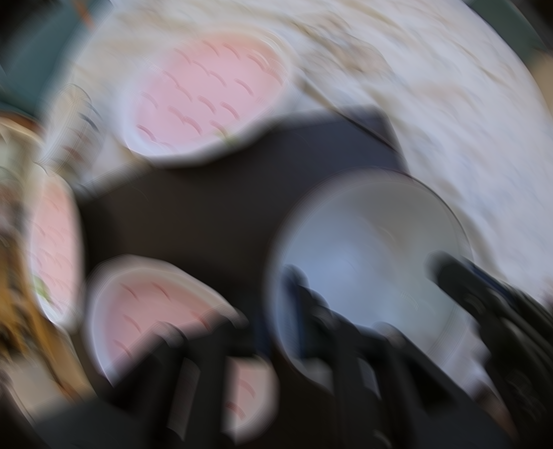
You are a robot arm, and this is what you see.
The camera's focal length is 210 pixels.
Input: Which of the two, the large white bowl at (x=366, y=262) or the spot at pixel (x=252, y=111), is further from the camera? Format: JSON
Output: {"result": "spot at pixel (x=252, y=111)"}
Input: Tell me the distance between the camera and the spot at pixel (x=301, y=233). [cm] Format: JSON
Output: {"result_cm": 9.8}
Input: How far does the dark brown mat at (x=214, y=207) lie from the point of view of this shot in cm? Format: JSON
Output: {"result_cm": 17.6}
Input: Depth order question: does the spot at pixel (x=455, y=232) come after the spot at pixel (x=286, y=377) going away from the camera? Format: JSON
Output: {"result": false}
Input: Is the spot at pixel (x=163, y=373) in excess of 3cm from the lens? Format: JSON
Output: {"result": true}
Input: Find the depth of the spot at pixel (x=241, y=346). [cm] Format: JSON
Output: {"result_cm": 6.5}
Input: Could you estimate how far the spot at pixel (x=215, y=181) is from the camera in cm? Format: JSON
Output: {"result_cm": 17.7}
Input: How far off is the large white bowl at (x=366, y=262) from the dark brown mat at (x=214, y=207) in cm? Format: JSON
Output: {"result_cm": 12.7}
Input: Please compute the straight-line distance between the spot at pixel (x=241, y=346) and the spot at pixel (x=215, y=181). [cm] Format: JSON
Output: {"result_cm": 14.4}
